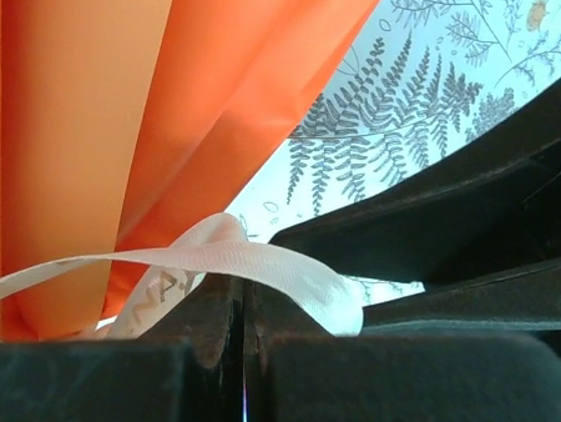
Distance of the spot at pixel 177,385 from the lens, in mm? Maybe 35 millimetres.
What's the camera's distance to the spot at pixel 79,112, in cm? Roughly 8.7 centimetres from the viewpoint.
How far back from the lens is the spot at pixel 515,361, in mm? Roughly 34 millimetres.
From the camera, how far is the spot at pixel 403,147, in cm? Depth: 28.5 centimetres.
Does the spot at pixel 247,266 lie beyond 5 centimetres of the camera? yep
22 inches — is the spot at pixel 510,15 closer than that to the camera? yep
